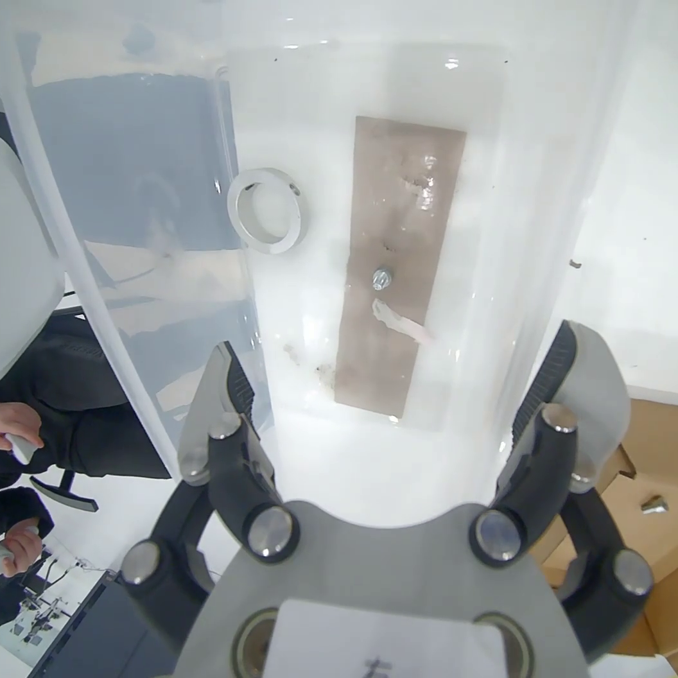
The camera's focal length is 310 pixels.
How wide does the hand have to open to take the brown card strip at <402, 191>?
About 5.8cm
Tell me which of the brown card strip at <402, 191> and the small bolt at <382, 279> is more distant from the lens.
The small bolt
